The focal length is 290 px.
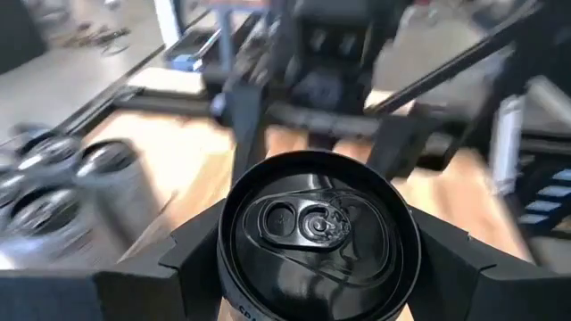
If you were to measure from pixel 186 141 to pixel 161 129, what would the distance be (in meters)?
0.068

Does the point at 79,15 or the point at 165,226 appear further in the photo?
the point at 79,15

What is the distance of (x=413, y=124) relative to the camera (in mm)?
161

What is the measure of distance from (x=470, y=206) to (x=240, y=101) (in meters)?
0.416

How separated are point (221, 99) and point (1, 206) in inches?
7.57

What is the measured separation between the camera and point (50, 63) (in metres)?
2.652

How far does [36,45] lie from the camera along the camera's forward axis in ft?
8.927

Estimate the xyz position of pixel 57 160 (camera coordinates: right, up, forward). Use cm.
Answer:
(-20.9, 0.2, 25.9)

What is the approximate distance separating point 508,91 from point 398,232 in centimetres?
54.3

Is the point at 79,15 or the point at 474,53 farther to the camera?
the point at 79,15

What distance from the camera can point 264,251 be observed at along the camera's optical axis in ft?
0.251

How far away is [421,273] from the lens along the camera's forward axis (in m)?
0.079

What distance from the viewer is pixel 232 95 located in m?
0.183

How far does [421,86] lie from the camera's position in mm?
526

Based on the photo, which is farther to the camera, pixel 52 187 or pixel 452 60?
pixel 452 60

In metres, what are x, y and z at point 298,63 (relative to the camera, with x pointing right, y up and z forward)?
(0.007, 0.065, 0.191)

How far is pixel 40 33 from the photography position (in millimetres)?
2772
